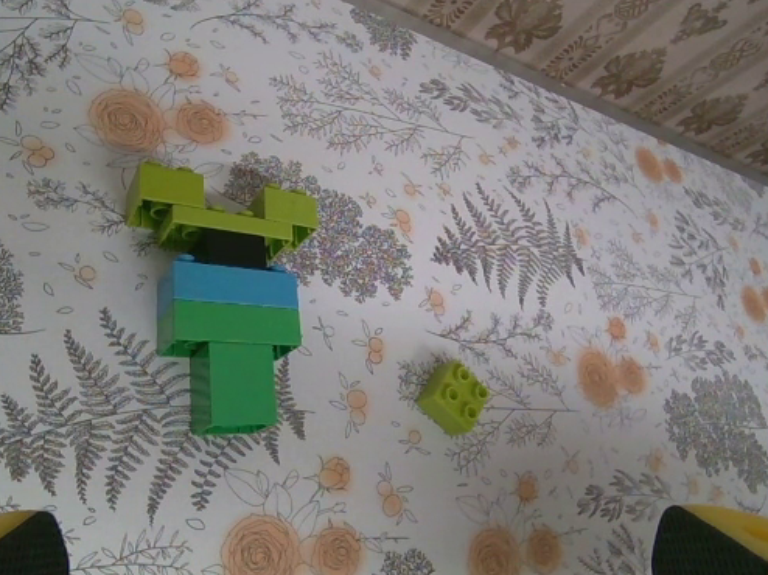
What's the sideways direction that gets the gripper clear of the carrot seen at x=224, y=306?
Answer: right
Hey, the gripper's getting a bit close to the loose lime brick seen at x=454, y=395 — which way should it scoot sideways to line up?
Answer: right
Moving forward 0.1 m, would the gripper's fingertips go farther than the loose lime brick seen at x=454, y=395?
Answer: no
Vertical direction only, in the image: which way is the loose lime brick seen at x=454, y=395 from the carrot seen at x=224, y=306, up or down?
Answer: down
